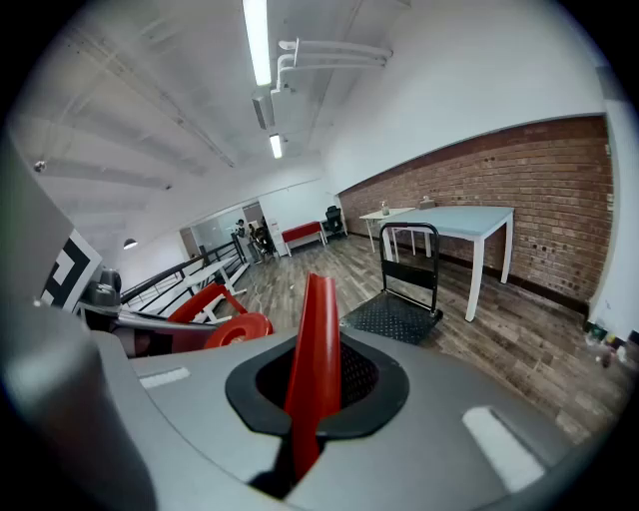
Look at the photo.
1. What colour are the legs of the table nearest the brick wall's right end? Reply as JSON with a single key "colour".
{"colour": "white"}
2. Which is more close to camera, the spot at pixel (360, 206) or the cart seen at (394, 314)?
The cart seen at (394, 314)
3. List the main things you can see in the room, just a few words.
Tables, platform cart, brick wall, red bench, office chair, ceiling lights, railing
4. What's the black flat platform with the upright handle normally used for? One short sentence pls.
It's normally used for moving heavy or bulky items around.
